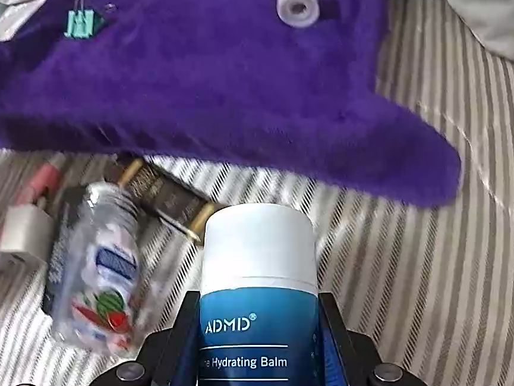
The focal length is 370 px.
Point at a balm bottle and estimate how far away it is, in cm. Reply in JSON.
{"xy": [259, 353], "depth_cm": 8.6}
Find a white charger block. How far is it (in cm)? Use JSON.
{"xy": [29, 226], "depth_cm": 17.6}
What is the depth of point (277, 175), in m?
0.188
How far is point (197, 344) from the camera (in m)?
0.095
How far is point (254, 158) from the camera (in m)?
0.179
